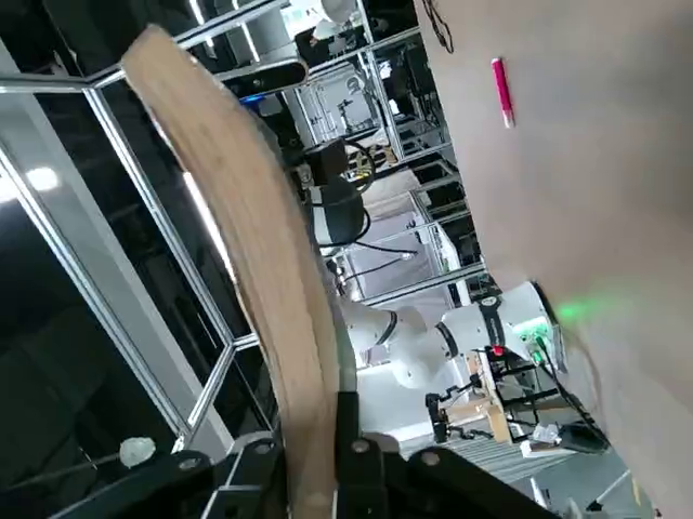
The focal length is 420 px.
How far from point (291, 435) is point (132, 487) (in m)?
0.041

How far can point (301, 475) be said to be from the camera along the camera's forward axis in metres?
0.116

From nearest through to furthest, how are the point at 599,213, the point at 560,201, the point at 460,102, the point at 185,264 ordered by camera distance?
the point at 599,213 → the point at 560,201 → the point at 460,102 → the point at 185,264

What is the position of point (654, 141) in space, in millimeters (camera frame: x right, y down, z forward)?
(308, -121, 418)

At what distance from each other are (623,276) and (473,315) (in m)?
0.472

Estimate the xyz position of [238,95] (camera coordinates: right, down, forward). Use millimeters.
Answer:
(-95, -144, 361)

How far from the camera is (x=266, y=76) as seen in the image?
361 millimetres

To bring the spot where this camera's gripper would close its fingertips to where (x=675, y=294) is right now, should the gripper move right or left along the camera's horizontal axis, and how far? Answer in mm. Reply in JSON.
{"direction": "right", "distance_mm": 376}

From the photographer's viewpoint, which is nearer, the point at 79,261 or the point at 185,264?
the point at 79,261

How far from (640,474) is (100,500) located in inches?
36.87

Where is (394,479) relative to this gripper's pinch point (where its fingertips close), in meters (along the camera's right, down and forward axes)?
(0.020, -0.001, -0.054)

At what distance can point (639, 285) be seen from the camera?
1.750 ft

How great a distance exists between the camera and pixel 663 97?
387 mm

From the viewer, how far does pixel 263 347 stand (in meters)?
0.118

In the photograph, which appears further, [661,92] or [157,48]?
[661,92]

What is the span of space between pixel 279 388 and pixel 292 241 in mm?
42

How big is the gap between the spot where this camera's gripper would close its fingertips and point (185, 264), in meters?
1.705

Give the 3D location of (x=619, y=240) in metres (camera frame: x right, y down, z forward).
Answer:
(0.357, -0.027, 0.547)

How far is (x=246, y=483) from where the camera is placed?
0.094 meters

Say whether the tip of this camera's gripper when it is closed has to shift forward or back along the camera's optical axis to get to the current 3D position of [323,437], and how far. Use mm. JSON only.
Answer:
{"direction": "back", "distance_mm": 39}

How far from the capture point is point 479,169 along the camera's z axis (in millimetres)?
1196

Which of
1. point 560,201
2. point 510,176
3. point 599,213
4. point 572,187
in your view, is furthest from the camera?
point 510,176

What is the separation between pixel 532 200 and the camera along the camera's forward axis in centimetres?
84.4

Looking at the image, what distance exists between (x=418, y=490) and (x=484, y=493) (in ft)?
0.054

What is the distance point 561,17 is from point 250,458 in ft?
2.014

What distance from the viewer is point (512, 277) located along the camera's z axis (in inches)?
47.89

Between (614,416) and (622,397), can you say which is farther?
(614,416)
